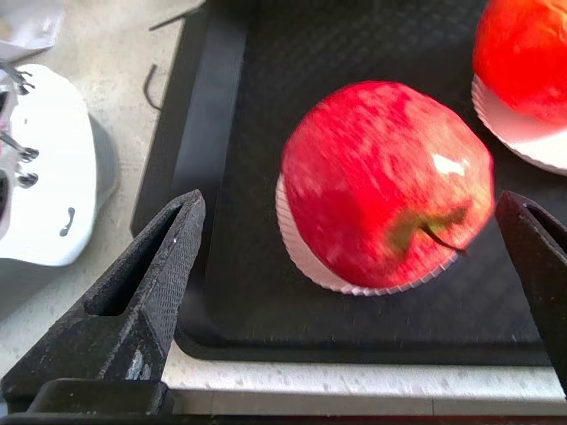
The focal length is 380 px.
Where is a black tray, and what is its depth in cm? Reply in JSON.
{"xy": [270, 54], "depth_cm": 28.4}
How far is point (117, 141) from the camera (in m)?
0.314
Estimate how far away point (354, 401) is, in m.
0.178
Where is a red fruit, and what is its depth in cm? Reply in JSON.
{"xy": [386, 170], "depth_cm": 12.5}
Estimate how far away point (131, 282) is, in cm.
8.6
